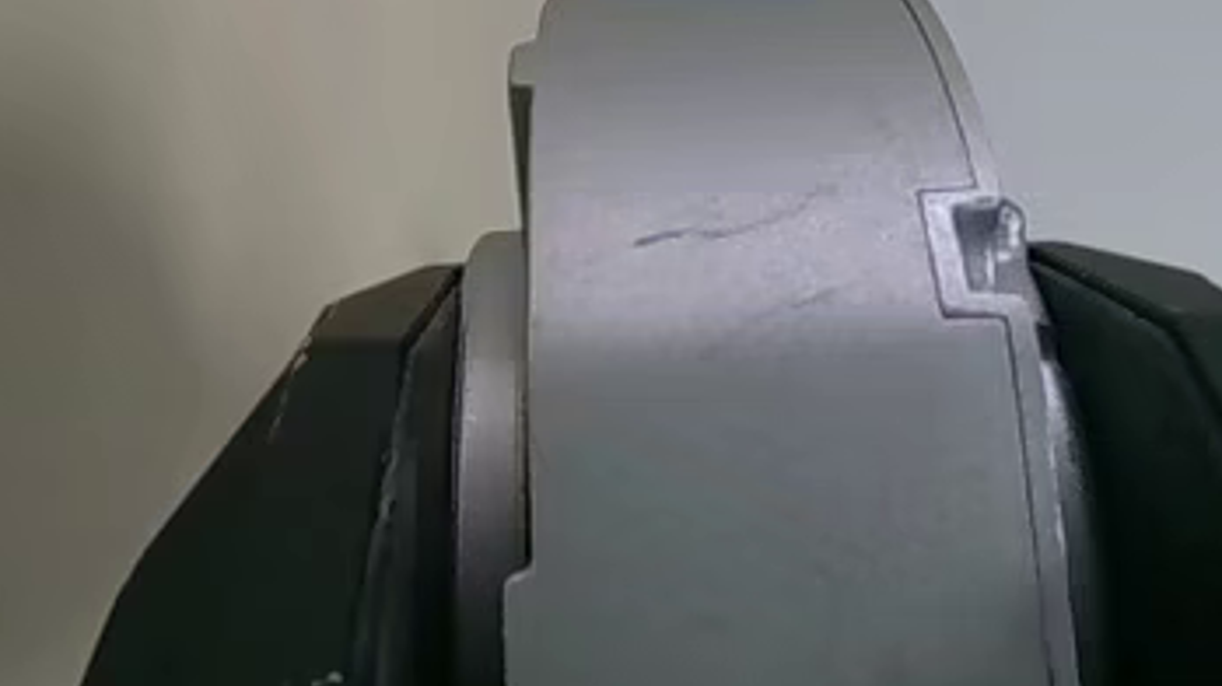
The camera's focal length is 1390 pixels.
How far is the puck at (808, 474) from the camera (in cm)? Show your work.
Physical size ~ 2.9 cm
Endpoints: (526, 510), (1065, 442)
Apparent size = sqrt((1065 - 526)**2 + (510 - 442)**2) = 543 px
Depth = focal length * physical size / apparent size = 1390 * 2.9 / 543 = 7.4 cm
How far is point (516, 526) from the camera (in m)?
0.08
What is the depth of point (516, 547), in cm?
7.5
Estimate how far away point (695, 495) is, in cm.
7.1
